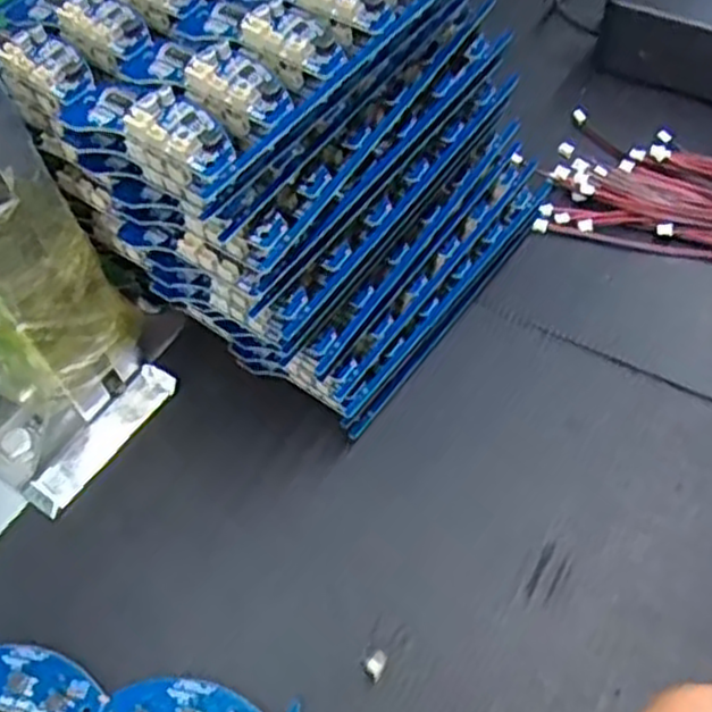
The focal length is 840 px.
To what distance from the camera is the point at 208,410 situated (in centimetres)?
37.9

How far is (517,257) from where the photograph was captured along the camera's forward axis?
0.412m

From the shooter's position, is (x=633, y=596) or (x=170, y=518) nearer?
(x=633, y=596)

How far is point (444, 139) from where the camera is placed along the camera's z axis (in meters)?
0.334

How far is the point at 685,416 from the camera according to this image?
0.362 metres

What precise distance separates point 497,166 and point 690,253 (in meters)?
0.109

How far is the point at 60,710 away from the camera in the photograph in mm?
309

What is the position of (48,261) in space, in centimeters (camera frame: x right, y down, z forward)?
(-11.3, -3.5, 30.8)

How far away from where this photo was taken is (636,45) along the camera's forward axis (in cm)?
45.6

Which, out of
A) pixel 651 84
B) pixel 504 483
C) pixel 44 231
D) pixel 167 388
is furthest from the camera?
pixel 651 84

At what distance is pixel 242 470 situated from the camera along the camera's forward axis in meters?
0.365

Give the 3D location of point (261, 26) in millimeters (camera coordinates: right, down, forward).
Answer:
(-30, -106, 265)

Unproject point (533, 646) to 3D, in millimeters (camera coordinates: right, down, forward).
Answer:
(65, 106, 312)

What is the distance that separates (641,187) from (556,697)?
0.251 meters

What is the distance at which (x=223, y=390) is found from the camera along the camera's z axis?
381 millimetres

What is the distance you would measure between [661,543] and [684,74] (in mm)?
268

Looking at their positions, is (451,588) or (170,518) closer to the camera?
(451,588)

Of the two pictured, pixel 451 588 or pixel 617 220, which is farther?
pixel 617 220

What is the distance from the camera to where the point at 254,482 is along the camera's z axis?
0.361 m

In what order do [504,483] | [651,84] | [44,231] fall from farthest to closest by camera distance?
1. [651,84]
2. [504,483]
3. [44,231]

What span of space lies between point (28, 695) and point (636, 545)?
0.233 meters

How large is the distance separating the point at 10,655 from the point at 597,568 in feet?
0.734
